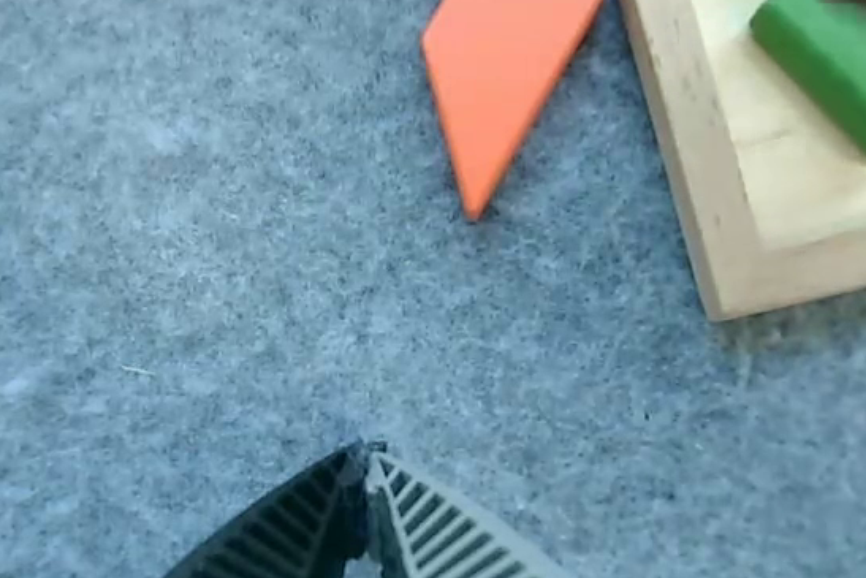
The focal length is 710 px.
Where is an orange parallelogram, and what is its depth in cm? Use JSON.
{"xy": [501, 40], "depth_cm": 12.7}
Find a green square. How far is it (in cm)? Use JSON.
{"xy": [841, 49], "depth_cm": 11.8}
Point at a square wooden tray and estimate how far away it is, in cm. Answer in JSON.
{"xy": [792, 219], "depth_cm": 12.4}
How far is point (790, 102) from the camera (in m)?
0.13
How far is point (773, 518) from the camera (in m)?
0.12
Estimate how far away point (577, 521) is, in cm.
12.7
